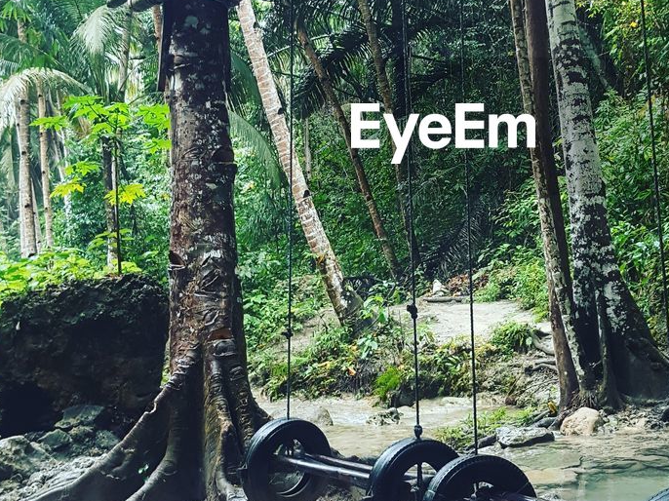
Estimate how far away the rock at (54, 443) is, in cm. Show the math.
Endpoints: (35, 439), (73, 439)
Physical size ≈ 30.1 cm
Size in the image = 73 - 35 = 38 px
Focal length ≈ 950 px
Depth = focal length * physical size / size in the image = 950 * 30.1 / 38 = 752.5 cm
